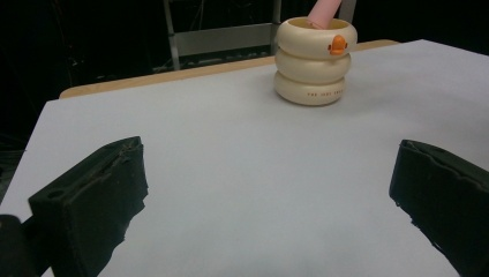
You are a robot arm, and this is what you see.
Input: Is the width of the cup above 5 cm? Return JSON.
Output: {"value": true}
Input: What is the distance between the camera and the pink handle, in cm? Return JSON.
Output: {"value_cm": 28.9}
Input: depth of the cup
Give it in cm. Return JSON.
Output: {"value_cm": 30.8}
